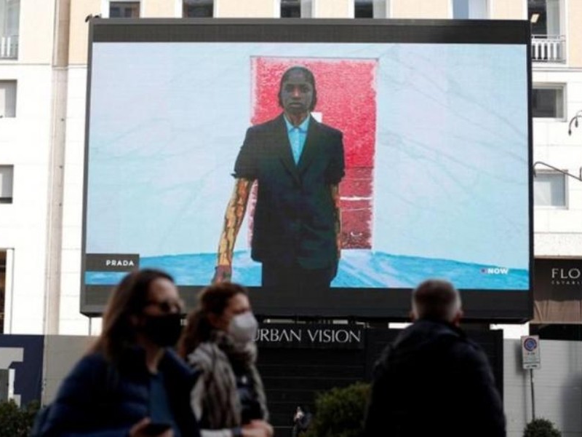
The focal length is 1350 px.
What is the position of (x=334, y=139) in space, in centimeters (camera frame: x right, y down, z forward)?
(94, -171, 2919)

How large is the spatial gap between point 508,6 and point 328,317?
12.8m

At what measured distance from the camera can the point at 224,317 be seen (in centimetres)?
536

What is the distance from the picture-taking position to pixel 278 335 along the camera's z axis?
28.0 metres

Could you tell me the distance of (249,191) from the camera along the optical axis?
28.9 m

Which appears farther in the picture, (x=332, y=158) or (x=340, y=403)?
(x=332, y=158)

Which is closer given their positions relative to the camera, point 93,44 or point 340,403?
point 340,403

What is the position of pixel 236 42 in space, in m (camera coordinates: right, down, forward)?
(-1.20, -3.85, 29.57)

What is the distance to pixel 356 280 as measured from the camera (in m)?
28.4

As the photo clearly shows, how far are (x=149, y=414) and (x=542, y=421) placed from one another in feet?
82.1

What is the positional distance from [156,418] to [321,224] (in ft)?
79.7

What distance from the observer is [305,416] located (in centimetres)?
2672

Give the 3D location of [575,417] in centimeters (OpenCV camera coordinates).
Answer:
(624, 436, 2957)

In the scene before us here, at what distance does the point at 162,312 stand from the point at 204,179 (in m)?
24.7

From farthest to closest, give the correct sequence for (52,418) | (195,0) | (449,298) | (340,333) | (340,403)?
(195,0), (340,333), (340,403), (449,298), (52,418)

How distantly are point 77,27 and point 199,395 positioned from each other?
32522 millimetres

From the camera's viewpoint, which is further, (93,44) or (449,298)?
(93,44)

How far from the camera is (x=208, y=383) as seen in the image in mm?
5065

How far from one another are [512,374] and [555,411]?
1.21 metres

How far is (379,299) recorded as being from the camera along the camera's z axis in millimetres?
28293

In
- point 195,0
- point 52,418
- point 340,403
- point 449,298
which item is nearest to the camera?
point 52,418

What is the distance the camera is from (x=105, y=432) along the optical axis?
4.25 m

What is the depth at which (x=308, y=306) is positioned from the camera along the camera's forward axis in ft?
92.2
